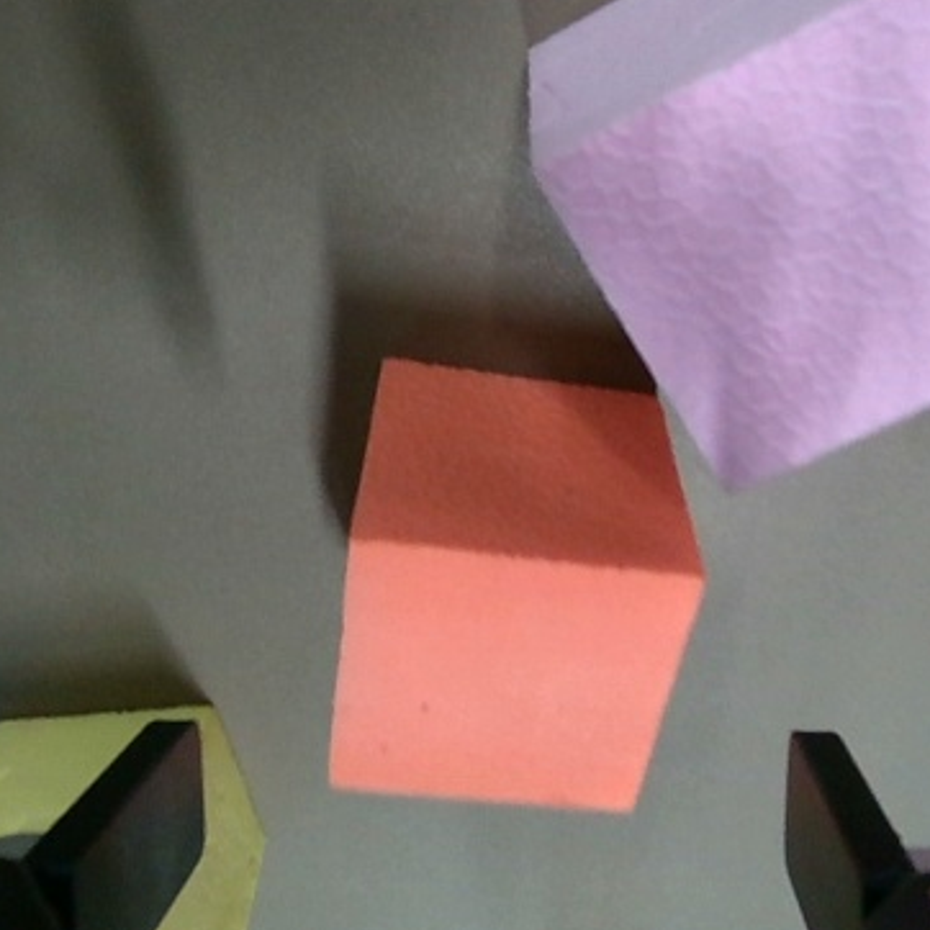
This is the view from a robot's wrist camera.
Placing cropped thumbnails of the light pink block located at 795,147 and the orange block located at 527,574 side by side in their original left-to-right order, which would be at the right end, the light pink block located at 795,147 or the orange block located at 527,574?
the light pink block
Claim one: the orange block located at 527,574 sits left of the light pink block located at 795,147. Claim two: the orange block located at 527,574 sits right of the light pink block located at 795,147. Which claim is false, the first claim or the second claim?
the second claim
